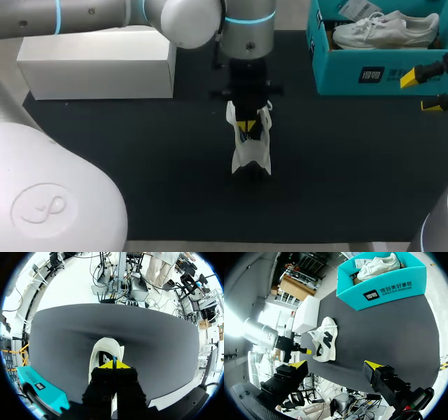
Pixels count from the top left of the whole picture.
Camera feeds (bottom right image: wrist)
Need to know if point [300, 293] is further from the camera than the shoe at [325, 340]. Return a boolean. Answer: True
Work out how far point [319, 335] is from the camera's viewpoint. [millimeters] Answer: Around 419 millimeters
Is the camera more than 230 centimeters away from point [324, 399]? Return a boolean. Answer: False
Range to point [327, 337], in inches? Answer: Around 17.6 inches
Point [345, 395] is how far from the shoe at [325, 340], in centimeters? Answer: Around 106.7 centimeters
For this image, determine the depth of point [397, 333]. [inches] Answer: Around 9.4 inches
